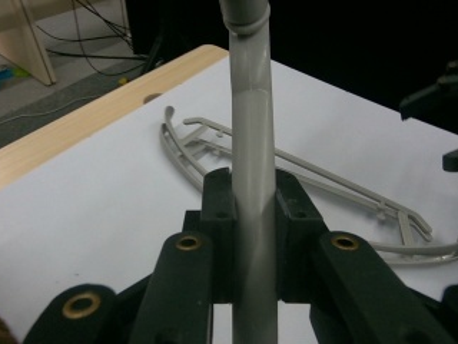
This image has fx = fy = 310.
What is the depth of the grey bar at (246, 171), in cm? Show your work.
Physical span ≈ 1.3 cm
Edges: (231, 172), (274, 171)
Apparent span = sqrt((274 - 231)^2 + (172 - 171)^2) = 43 px
Distance = focal length * physical span / apparent span = 310 * 1.3 / 43 = 9.4 cm
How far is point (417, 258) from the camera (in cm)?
36.4
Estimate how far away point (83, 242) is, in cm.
35.2
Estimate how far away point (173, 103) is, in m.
0.535
